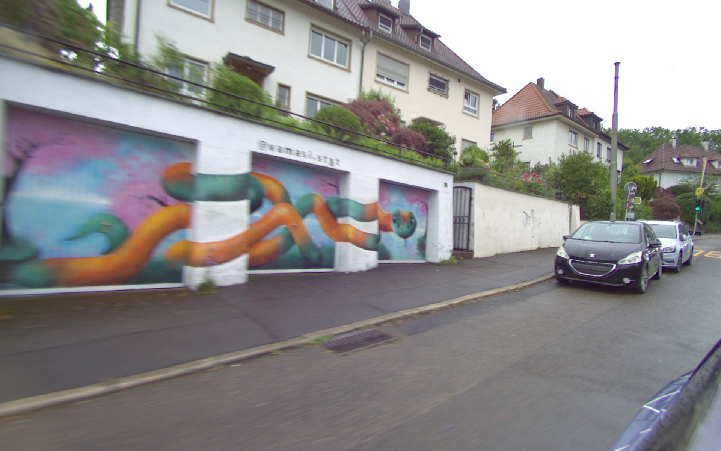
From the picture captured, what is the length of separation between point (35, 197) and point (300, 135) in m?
4.22

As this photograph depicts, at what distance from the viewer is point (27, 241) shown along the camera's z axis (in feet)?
16.3

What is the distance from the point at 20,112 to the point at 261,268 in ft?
13.6

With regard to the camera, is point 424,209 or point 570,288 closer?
point 570,288

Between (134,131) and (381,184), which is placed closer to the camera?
(134,131)

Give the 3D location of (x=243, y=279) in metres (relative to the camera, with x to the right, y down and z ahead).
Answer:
(-1.93, 0.97, 6.43)

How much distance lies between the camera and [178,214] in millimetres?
6211

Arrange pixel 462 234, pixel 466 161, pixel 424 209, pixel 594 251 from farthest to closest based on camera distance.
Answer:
pixel 466 161 > pixel 462 234 > pixel 424 209 > pixel 594 251

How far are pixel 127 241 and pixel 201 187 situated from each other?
4.41 feet

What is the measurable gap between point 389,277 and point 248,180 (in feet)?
10.9

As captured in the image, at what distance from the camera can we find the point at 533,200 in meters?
14.5

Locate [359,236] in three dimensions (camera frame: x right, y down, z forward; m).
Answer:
(0.08, 0.34, 8.31)

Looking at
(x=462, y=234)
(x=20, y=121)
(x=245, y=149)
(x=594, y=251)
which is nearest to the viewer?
(x=20, y=121)

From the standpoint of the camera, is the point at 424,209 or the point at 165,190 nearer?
the point at 165,190

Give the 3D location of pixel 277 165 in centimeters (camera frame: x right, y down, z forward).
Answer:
(-155, -107, 739)

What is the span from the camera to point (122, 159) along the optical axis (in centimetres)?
566

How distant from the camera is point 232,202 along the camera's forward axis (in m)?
6.39

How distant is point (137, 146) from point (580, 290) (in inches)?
337

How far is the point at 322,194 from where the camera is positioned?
8.13m

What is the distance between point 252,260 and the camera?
707 centimetres

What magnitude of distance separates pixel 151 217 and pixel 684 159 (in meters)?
71.7

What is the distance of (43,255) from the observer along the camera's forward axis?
5.09 meters

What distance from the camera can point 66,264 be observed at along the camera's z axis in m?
5.24
